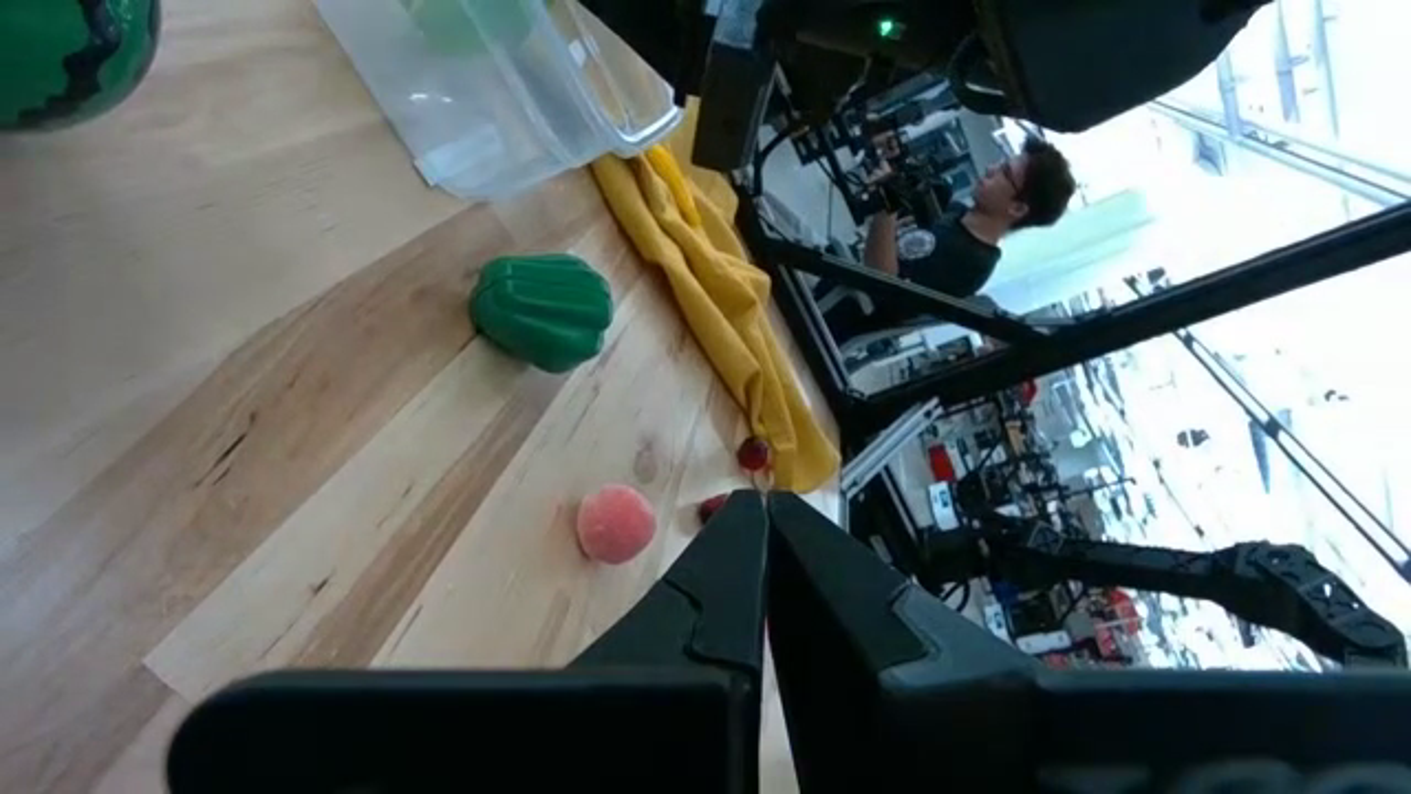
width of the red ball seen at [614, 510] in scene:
32 mm.
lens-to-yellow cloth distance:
493 mm.
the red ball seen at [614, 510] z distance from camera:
303 mm.
